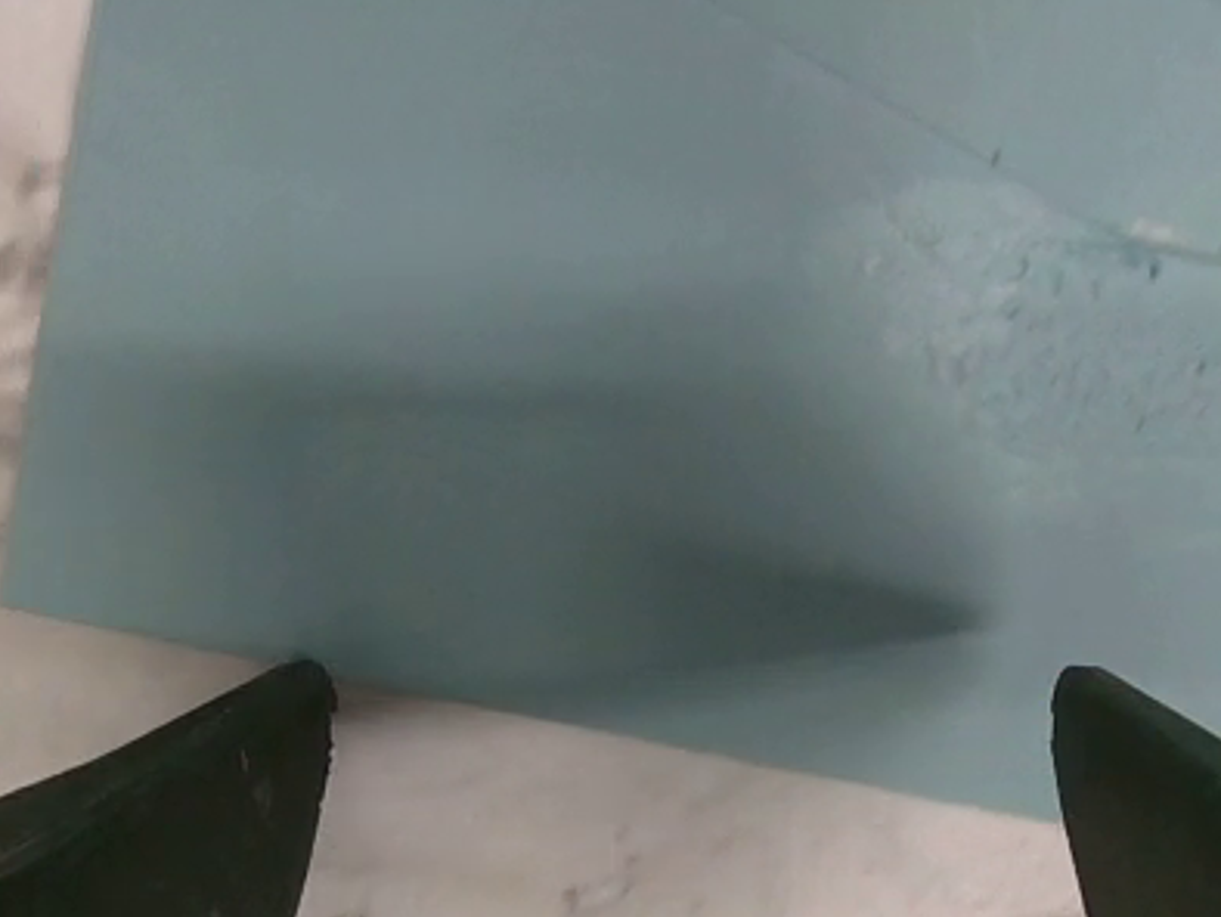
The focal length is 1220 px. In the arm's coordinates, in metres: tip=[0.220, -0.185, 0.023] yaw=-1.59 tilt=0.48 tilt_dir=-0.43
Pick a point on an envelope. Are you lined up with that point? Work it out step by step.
Envelope: at (689, 271)
Spot straight below the gripper: (674, 647)
Offset right in the picture ≈ 0.003 m
Offset up in the picture ≈ 0.049 m
Picture right, in the arm's axes = (cos(yaw), sin(yaw)) = (cos(-1.59), sin(-1.59)) = (-0.019, -1.000)
Picture up, in the arm's axes = (-sin(yaw), cos(yaw)) = (1.000, -0.019)
Move = offset right × picture right + offset up × picture up = 0.003 × (-0.019, -1.000) + 0.049 × (1.000, -0.019) = (0.049, -0.004) m
Goal = tip + move = (0.220, -0.185) + (0.049, -0.004) = (0.269, -0.189) m
Length of the move = √(0.049² + (-0.004)²) = 0.049 m
Lined up (within 0.02 m)? 0.049 ≥ 0.02, so no
